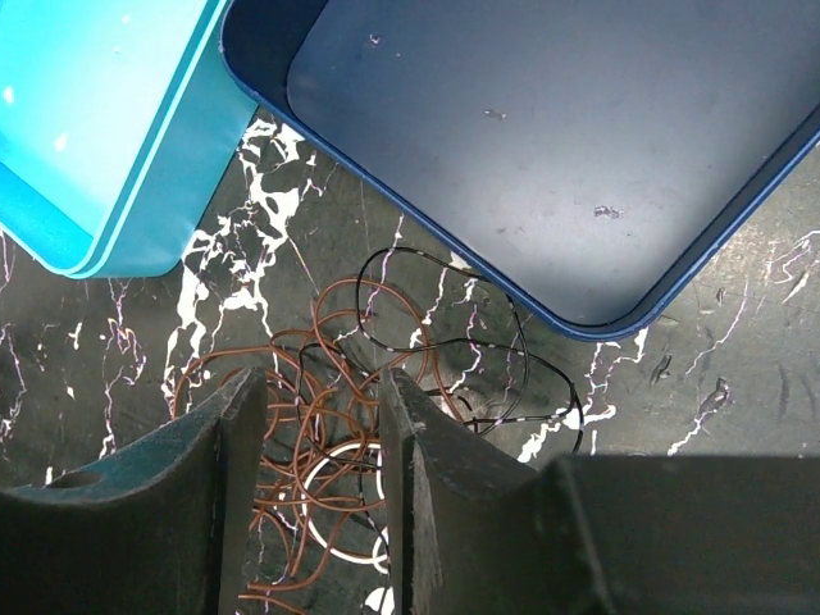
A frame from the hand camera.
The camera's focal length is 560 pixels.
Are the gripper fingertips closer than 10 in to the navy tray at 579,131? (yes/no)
Yes
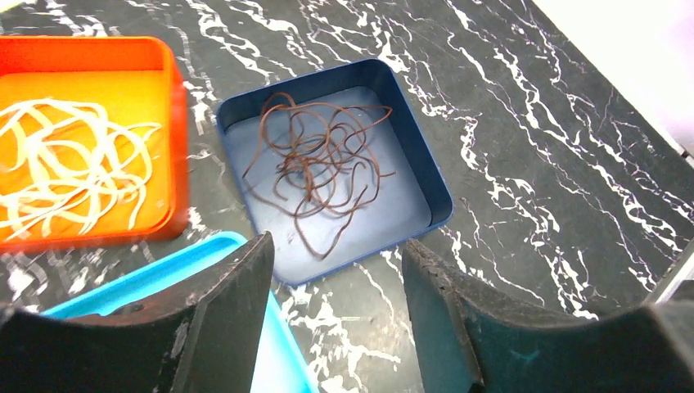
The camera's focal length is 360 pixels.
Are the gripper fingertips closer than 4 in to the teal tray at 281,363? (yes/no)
No
